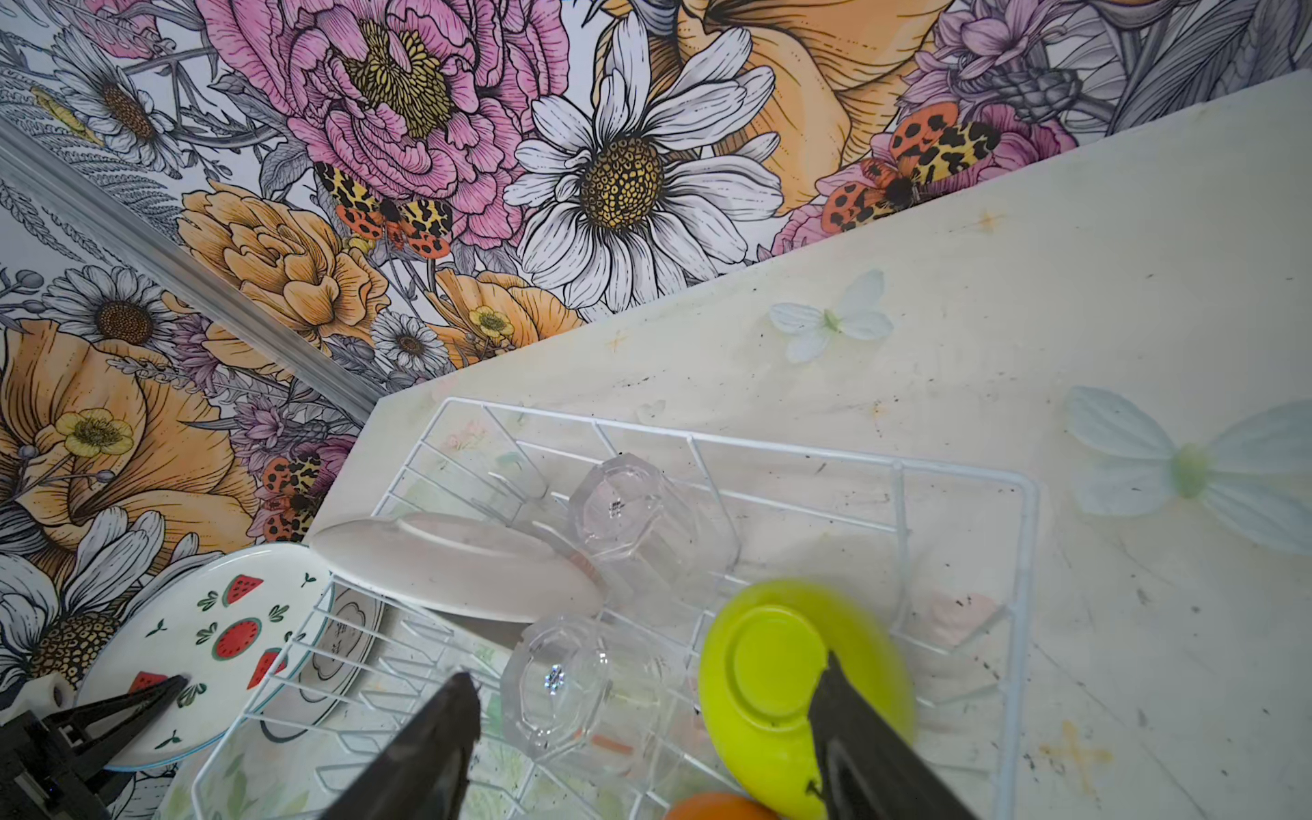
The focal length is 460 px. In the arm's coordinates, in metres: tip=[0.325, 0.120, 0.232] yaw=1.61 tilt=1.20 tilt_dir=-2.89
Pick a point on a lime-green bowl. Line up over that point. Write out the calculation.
Lime-green bowl: at (776, 633)
Spot straight below the gripper: (837, 776)
Gap right in the image: about -0.001 m
Gap up in the image: about 0.049 m
Image right, in the arm's axes = (cos(yaw), sin(yaw)) = (cos(1.61), sin(1.61)) = (-0.039, 0.999)
Image up, in the arm's axes = (-sin(yaw), cos(yaw)) = (-0.999, -0.039)
Move = gap right * image right + gap up * image up = -0.001 * (-0.039, 0.999) + 0.049 * (-0.999, -0.039) = (-0.049, -0.003) m
Goal = tip + move = (0.325, 0.120) + (-0.049, -0.003) = (0.276, 0.117) m
Length of the move = sqrt((-0.049)^2 + (-0.003)^2) = 0.049 m
Already lined up (within 0.02 m)? 0.049 >= 0.02, so no
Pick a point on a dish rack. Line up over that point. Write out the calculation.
Dish rack: at (918, 534)
Spot straight below the gripper: (837, 776)
Gap right in the image: about 0.082 m
Gap up in the image: about 0.116 m
Image right, in the arm's axes = (cos(yaw), sin(yaw)) = (cos(1.61), sin(1.61)) = (-0.039, 0.999)
Image up, in the arm's axes = (-sin(yaw), cos(yaw)) = (-0.999, -0.039)
Move = gap right * image right + gap up * image up = 0.082 * (-0.039, 0.999) + 0.116 * (-0.999, -0.039) = (-0.119, 0.077) m
Goal = tip + move = (0.325, 0.120) + (-0.119, 0.077) = (0.206, 0.197) m
Length of the move = sqrt((-0.119)^2 + 0.077^2) = 0.142 m
Already lined up (within 0.02 m)? 0.142 >= 0.02, so no
